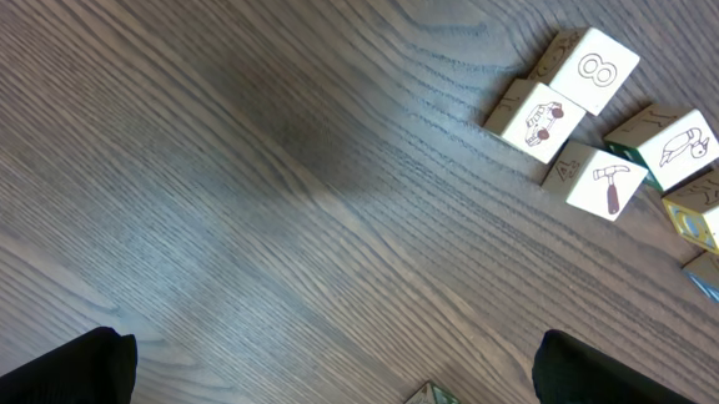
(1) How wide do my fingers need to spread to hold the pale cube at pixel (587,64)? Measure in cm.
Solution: About 3.8 cm across.
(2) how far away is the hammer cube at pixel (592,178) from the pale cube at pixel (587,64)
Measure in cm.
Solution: About 5.8 cm, straight-line.
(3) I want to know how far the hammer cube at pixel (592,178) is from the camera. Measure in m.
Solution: Maybe 0.207 m.
